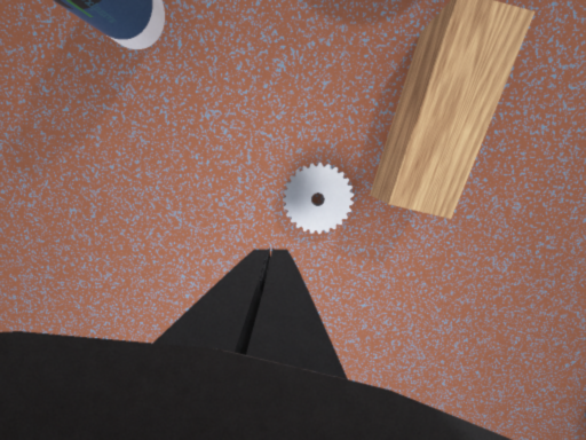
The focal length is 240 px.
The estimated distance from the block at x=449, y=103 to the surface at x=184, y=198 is 20.1 cm.
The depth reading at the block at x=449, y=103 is 14.2 cm.
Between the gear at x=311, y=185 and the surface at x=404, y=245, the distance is 9.9 cm.
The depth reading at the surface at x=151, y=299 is 22.9 cm.
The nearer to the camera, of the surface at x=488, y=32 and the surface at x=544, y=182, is the surface at x=488, y=32.
